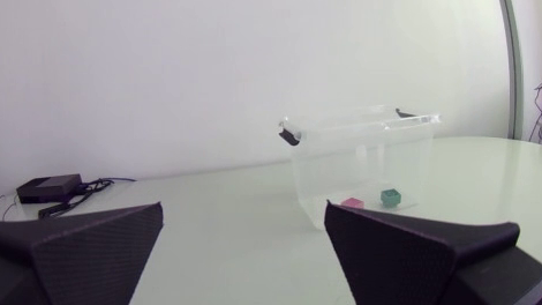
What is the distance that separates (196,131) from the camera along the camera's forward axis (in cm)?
77.1

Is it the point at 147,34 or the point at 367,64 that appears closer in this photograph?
the point at 147,34

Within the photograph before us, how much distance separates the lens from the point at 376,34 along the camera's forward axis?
78.0 cm

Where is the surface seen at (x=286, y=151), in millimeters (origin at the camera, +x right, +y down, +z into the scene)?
(50, -2, 834)

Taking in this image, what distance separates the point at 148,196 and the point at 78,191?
0.27 m

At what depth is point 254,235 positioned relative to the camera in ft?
1.45

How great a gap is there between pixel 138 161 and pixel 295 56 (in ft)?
1.96

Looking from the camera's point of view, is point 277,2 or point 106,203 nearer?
point 106,203

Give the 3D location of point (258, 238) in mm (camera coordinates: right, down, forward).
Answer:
(-19, 147, 431)

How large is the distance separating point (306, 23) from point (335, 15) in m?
0.11

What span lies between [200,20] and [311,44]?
350mm

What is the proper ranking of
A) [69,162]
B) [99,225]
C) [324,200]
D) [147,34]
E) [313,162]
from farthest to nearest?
[69,162], [147,34], [324,200], [313,162], [99,225]

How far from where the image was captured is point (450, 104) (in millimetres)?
900

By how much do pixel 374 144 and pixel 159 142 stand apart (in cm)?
62.8

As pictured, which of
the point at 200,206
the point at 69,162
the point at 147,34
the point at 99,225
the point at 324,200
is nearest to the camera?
the point at 99,225

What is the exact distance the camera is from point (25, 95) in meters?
0.62

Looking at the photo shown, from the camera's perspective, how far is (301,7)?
0.72 m

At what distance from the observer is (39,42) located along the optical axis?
1.930 feet

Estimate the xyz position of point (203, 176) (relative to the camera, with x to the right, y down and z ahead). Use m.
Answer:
(-0.202, 0.072, 0.767)

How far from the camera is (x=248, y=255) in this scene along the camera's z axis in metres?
0.38

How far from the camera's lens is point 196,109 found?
754 mm

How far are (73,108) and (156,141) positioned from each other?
1.075 feet
